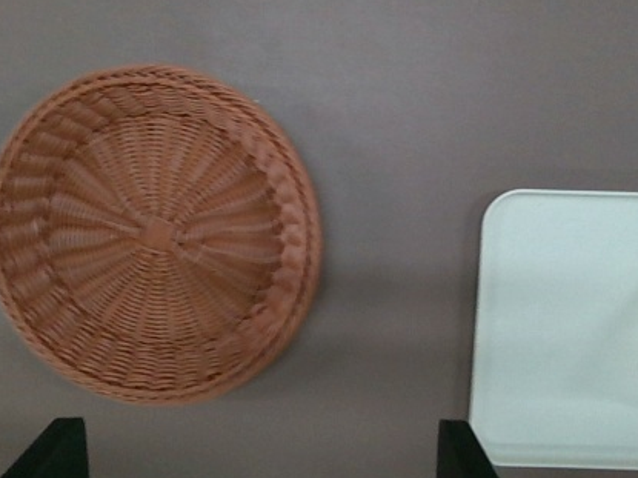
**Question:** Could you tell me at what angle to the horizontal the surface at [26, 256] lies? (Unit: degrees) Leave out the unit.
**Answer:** 58

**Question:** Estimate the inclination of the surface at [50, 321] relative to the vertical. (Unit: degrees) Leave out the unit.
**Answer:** 33

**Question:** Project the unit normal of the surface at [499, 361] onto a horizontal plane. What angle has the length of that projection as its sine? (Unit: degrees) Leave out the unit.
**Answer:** 1

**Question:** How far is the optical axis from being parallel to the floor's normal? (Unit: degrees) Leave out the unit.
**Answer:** 8

